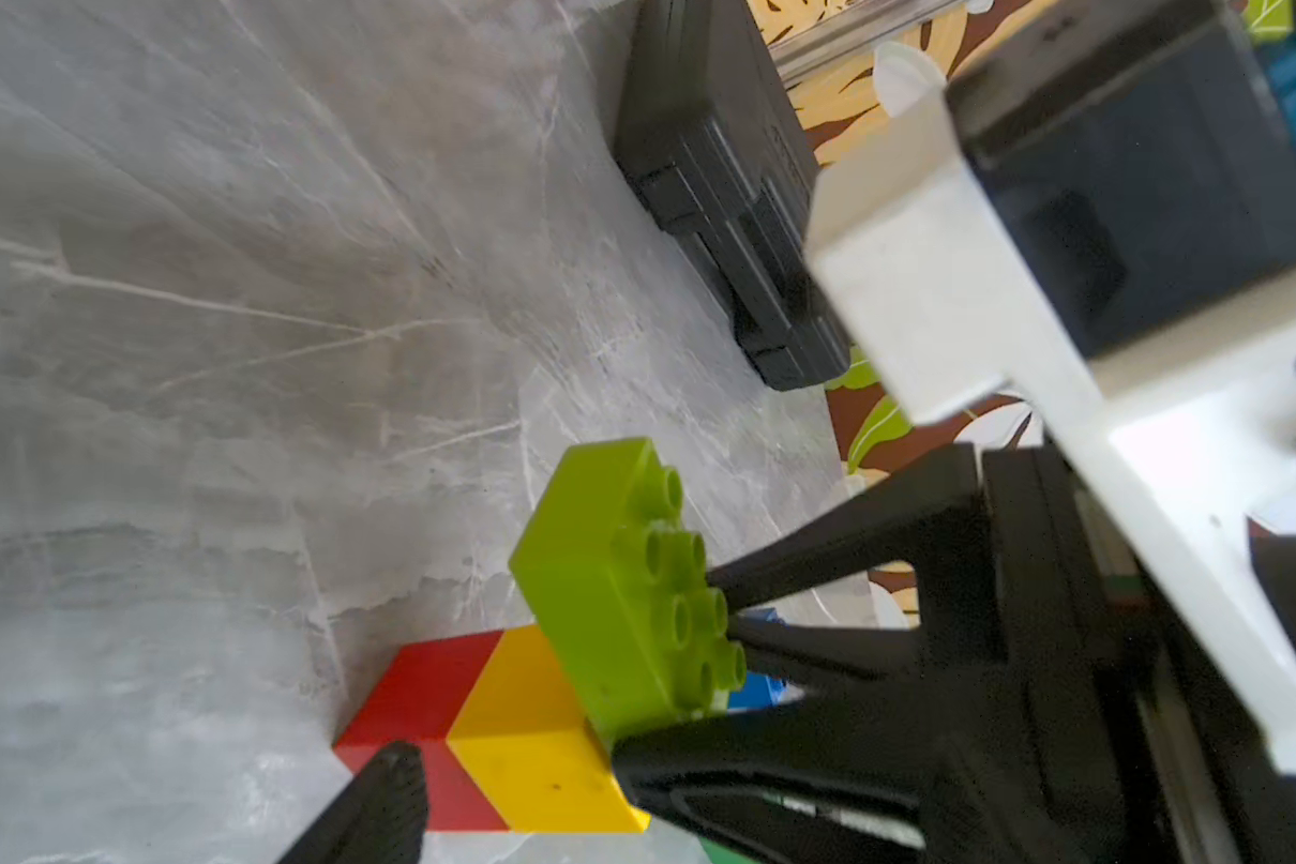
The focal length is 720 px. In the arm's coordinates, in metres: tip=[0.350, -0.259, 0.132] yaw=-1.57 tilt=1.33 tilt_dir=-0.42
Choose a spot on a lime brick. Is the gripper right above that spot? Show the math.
Lime brick: at (607, 588)
Spot straight below the gripper: (162, 834)
Gap right in the image ~ 0.005 m
Gap up in the image ~ 0.029 m
Image right, in the arm's axes = (cos(yaw), sin(yaw)) = (cos(-1.57), sin(-1.57)) = (0.001, -1.000)
Image up, in the arm's axes = (-sin(yaw), cos(yaw)) = (1.000, 0.001)
Move = gap right * image right + gap up * image up = 0.005 * (0.001, -1.000) + 0.029 * (1.000, 0.001) = (0.029, -0.005) m
Target = tip + move = (0.350, -0.259) + (0.029, -0.005) = (0.379, -0.264) m
Distance to move = sqrt(0.029**2 + (-0.005)**2) = 0.029 m
Lined up (within 0.02 m)? 0.029 >= 0.02, so no
